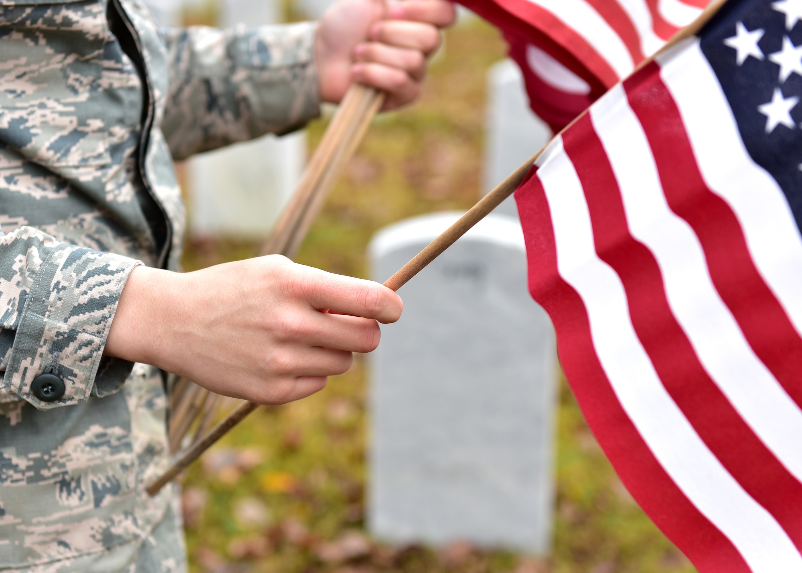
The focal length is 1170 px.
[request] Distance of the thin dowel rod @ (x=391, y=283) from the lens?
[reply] 53.1 cm from the camera.
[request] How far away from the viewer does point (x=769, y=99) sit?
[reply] Point (x=769, y=99) sits about 54.5 cm away.
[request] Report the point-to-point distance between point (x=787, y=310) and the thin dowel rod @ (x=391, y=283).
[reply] About 18.8 cm, straight-line.
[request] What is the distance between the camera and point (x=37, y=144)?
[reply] 52.9 cm.
